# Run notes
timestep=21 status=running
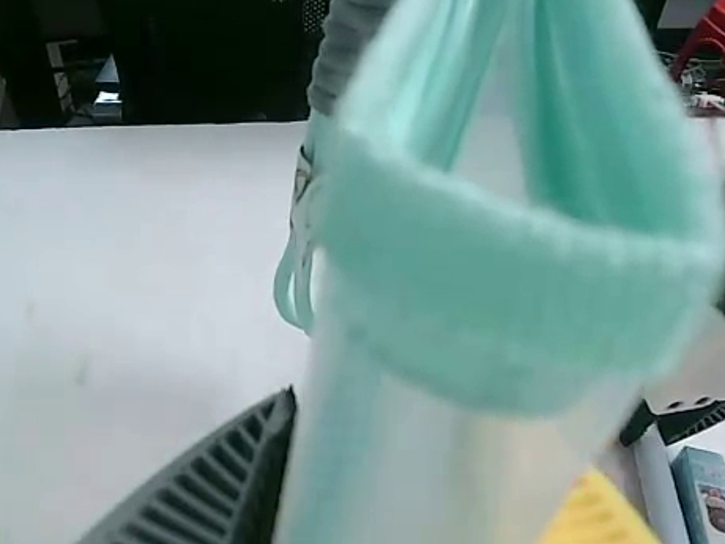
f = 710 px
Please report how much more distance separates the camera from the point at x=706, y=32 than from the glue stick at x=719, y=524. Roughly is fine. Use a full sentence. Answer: The depth of the point at x=706, y=32 minus the depth of the glue stick at x=719, y=524 comes out to 1.33 metres.
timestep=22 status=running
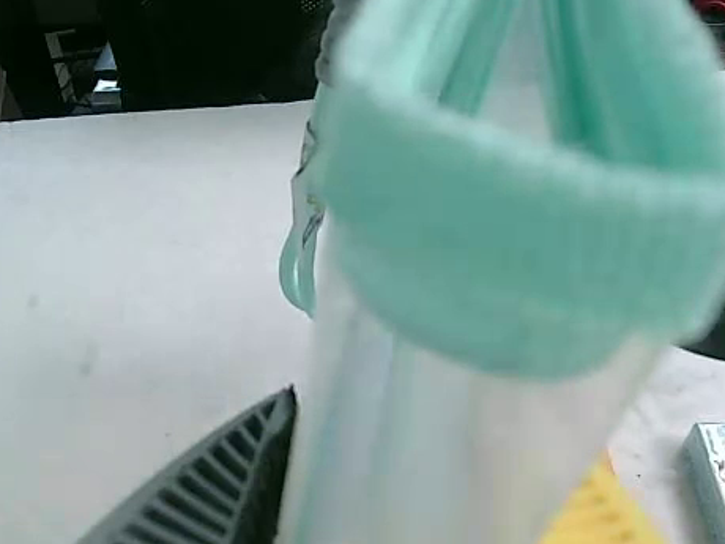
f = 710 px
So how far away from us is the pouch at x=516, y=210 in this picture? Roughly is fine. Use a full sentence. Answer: The distance from the camera to the pouch at x=516, y=210 is 0.06 metres.
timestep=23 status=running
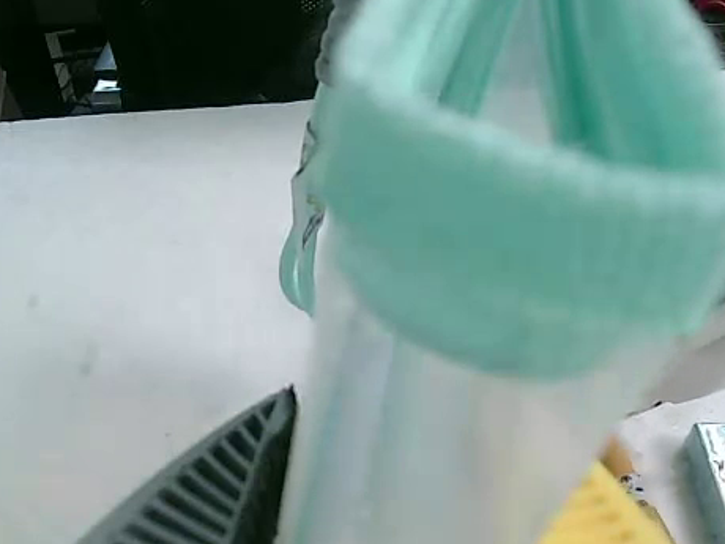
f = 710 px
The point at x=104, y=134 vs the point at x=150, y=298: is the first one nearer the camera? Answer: no
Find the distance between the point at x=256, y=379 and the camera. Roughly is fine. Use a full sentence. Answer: Along the camera's viewing axis, the point at x=256, y=379 is 0.29 metres out.
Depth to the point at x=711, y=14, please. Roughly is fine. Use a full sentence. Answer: The point at x=711, y=14 appears at a camera distance of 1.56 metres.
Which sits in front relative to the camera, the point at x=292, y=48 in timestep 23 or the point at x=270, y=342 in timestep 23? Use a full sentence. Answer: Out of the point at x=292, y=48 in timestep 23 and the point at x=270, y=342 in timestep 23, closest to the camera is the point at x=270, y=342 in timestep 23.
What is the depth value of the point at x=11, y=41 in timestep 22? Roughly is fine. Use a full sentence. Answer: The distance from the camera to the point at x=11, y=41 in timestep 22 is 1.37 metres.
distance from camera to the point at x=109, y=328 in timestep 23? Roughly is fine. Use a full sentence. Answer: The distance between the lens and the point at x=109, y=328 in timestep 23 is 0.31 metres.
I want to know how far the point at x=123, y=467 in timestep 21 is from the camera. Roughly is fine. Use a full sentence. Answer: Measured from the camera, the point at x=123, y=467 in timestep 21 is 0.27 metres away.
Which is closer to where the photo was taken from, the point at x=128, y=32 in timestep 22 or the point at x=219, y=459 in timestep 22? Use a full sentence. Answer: Between the point at x=128, y=32 in timestep 22 and the point at x=219, y=459 in timestep 22, the one that comes first in depth is the point at x=219, y=459 in timestep 22.
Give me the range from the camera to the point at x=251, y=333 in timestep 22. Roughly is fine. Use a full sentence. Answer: Relative to the camera, the point at x=251, y=333 in timestep 22 sits at a depth of 0.31 metres.
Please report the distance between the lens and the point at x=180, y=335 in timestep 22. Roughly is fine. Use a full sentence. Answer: The distance from the camera to the point at x=180, y=335 in timestep 22 comes out to 0.31 metres.
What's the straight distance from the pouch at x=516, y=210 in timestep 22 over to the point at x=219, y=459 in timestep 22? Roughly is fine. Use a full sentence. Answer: Between the pouch at x=516, y=210 in timestep 22 and the point at x=219, y=459 in timestep 22, the distance is 0.07 metres.
